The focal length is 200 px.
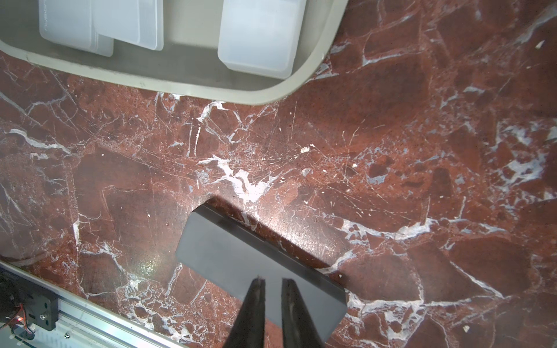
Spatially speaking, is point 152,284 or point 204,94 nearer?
point 204,94

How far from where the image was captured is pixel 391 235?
0.204m

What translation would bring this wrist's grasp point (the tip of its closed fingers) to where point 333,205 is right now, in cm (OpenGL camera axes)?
(6.5, 2.0, -11.6)

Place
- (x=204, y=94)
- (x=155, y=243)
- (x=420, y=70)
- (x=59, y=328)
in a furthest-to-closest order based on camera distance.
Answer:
(x=59, y=328), (x=155, y=243), (x=420, y=70), (x=204, y=94)

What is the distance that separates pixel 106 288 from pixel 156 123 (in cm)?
26.6

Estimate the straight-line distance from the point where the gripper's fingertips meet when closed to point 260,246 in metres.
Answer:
0.126

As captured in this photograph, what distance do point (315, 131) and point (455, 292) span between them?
0.213 metres

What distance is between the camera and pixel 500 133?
16.9cm

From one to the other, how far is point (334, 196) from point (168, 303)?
0.912 feet

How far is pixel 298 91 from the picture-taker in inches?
7.78

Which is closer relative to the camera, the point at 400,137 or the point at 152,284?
the point at 400,137

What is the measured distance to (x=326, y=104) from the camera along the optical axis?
0.194 m

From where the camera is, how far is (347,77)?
0.610 ft

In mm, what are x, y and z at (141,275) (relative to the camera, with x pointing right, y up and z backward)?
(-193, -138, -288)

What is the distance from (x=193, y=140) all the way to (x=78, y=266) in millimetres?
291

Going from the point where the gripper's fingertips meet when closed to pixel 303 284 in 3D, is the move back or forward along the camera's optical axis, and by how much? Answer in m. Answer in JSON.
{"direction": "forward", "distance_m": 0.112}

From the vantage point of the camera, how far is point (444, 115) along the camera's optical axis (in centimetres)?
17.5

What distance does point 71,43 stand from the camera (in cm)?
21.0

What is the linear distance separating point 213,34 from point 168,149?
0.428 feet

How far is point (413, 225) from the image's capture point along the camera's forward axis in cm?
19.8

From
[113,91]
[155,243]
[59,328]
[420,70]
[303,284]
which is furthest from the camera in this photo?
[59,328]

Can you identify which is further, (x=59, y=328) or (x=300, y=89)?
(x=59, y=328)

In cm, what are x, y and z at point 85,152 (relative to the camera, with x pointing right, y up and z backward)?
(-25.7, 2.8, -26.8)

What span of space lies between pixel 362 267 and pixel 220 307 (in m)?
0.194

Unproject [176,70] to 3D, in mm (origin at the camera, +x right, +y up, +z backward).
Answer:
(-107, 108, -216)

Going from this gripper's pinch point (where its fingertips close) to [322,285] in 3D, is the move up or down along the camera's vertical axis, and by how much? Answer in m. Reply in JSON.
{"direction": "down", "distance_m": 0.061}

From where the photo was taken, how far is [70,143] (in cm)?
27.1
